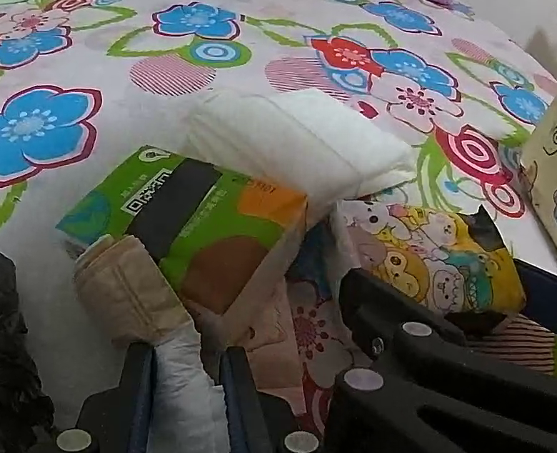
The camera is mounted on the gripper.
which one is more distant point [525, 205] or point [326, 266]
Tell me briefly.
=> Point [525, 205], by depth.
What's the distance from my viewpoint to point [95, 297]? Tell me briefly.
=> Approximately 4.5 in.
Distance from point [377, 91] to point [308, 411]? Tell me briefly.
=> Just about 8.5 in.
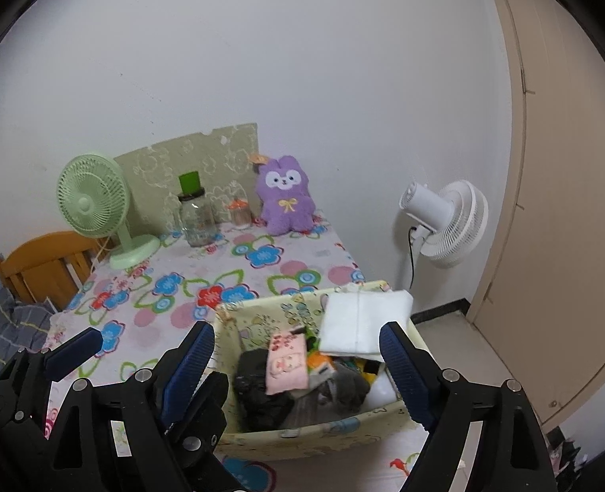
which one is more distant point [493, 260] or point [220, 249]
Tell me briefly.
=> Point [493, 260], by depth.
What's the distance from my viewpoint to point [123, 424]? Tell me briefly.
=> Approximately 7.3 in.
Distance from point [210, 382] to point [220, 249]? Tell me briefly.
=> Just about 20.1 in.
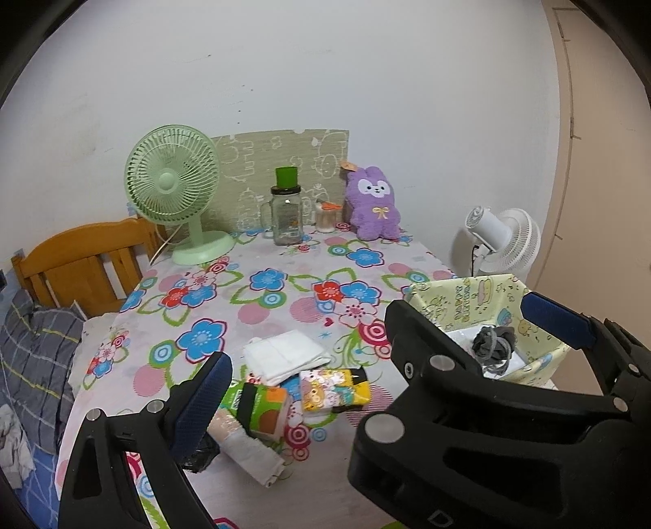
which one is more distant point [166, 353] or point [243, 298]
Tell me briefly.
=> Point [243, 298], by depth.
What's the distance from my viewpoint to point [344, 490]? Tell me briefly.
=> Approximately 6.8 in.
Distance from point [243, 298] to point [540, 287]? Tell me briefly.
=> Just about 53.3 in.
